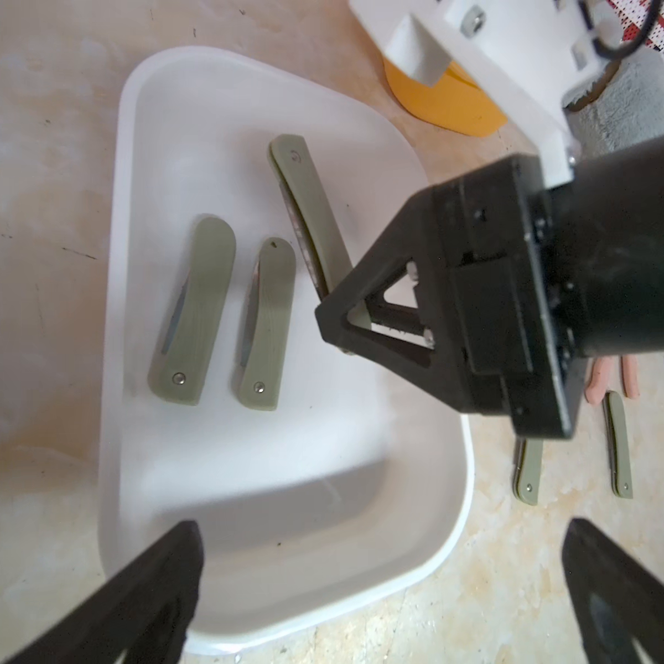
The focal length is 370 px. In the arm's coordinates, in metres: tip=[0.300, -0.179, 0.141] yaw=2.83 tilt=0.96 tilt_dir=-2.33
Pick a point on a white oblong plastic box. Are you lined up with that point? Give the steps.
White oblong plastic box: pixel (281, 460)
Where the gripper would land if lowered straight down: (251, 507)
Error right in the image ≈ 0.014 m
Error up in the image ≈ 0.022 m
Image right, in the arm's axes = (cos(yaw), sin(yaw)) = (cos(2.83), sin(2.83)) = (-0.952, 0.307)
Image up, in the arm's axes = (-sin(yaw), cos(yaw)) = (-0.307, -0.952)
Move = error right · image right + error up · image up = 0.014 · (-0.952, 0.307) + 0.022 · (-0.307, -0.952) = (-0.020, -0.017) m
New position = tip + move = (0.300, -0.179) + (-0.020, -0.017) = (0.280, -0.196) m
Length of the move = √((-0.020)² + (-0.017)²) = 0.026 m
Lined up (within 0.02 m)? 0.026 ≥ 0.02, so no
